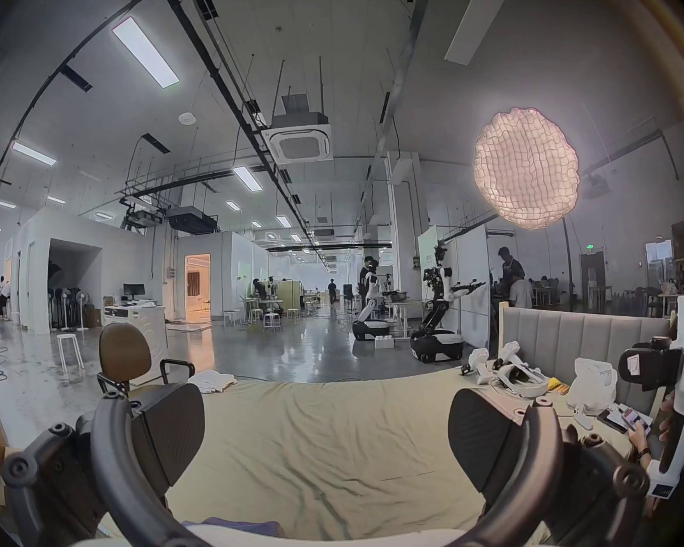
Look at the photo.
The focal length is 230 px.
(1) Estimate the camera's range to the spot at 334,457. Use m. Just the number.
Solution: 0.57
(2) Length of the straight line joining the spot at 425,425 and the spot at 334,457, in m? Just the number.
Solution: 0.37
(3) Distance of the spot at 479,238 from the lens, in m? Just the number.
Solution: 2.90
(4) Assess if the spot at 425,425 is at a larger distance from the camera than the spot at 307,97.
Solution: no
